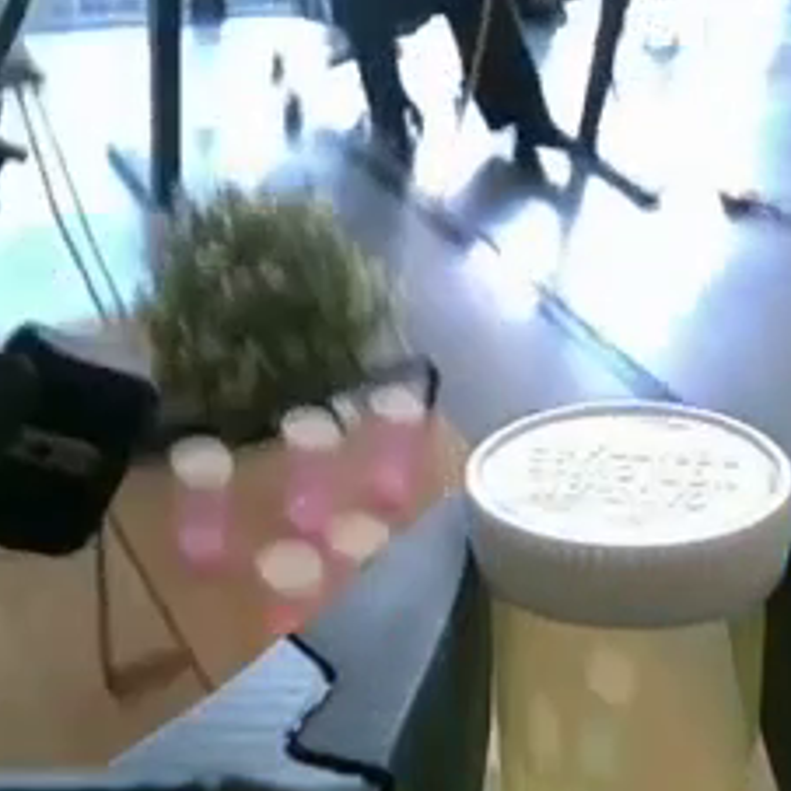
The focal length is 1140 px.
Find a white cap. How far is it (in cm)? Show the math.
Location: (628, 491)
Edge pixels: (474, 514), (789, 514)
Apparent size = 789 - 474 = 315 px
Actual size: about 2.4 cm
Distance = focal length * actual size / apparent size = 1140 * 2.4 / 315 = 8.7 cm
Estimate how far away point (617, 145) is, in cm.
370.2
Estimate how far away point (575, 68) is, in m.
3.81
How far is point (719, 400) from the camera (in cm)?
255.2
